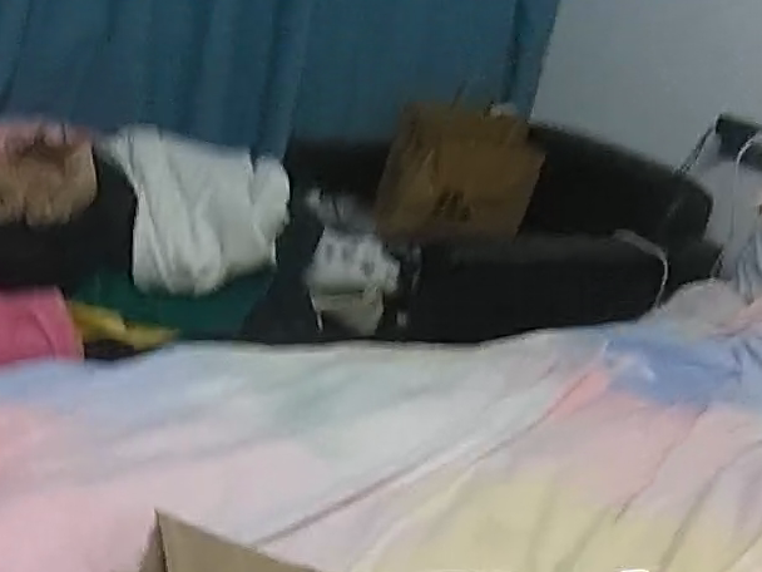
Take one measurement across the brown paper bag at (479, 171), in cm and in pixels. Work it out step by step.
Physical size ~ 33.6 cm
Opposite edges: (384, 171), (540, 171)
Apparent size = 540 - 384 = 156 px
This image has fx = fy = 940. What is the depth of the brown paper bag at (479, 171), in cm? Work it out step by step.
Distance from the camera = focal length * physical size / apparent size = 940 * 33.6 / 156 = 202.5 cm
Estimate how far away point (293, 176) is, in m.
1.97
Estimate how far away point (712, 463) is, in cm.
86.2
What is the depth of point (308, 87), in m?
1.96
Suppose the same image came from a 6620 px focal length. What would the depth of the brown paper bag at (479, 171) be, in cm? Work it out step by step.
Distance from the camera = focal length * physical size / apparent size = 6620 * 33.6 / 156 = 1425.8 cm
